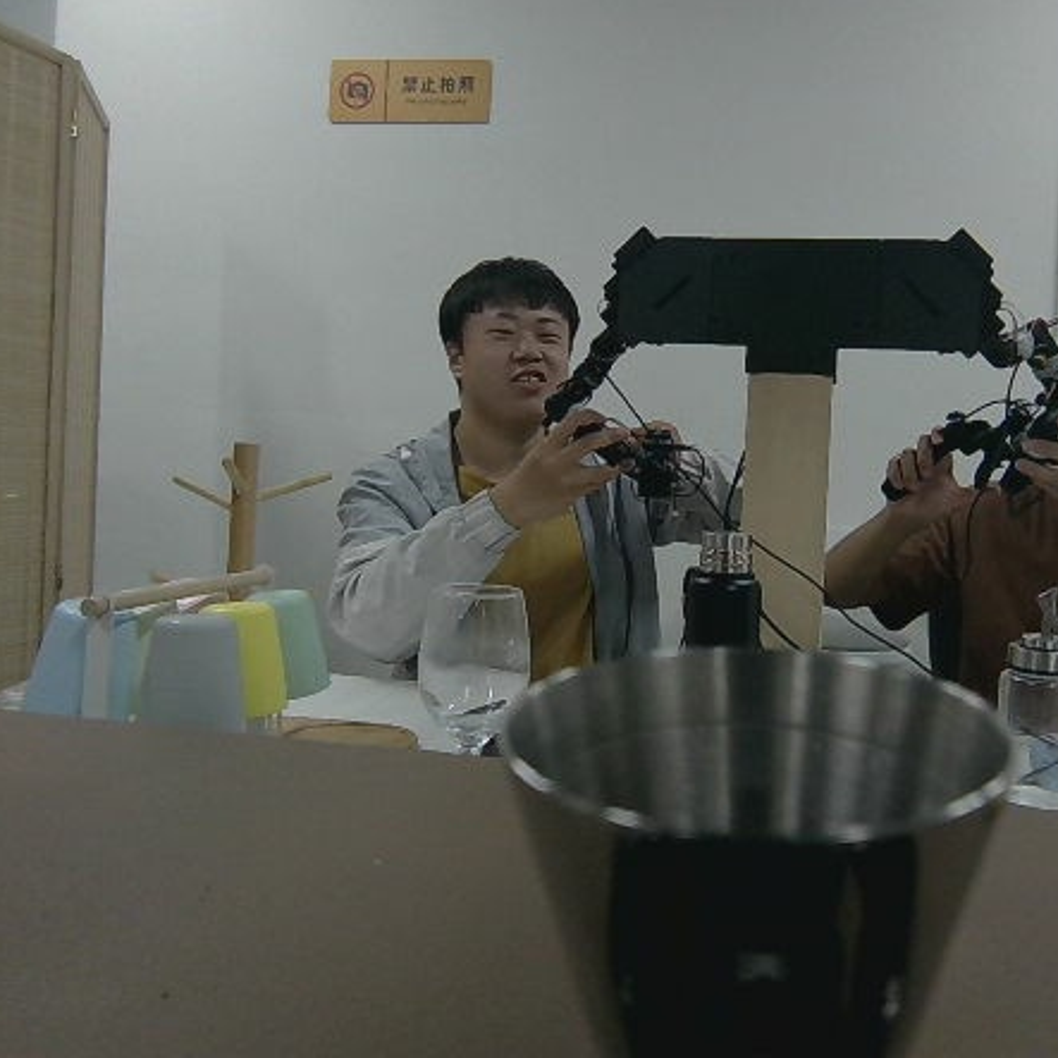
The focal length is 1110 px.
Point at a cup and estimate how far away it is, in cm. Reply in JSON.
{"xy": [751, 937], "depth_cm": 20.6}
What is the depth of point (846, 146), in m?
2.546
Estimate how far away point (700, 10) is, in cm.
257.9
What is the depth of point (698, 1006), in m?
0.213
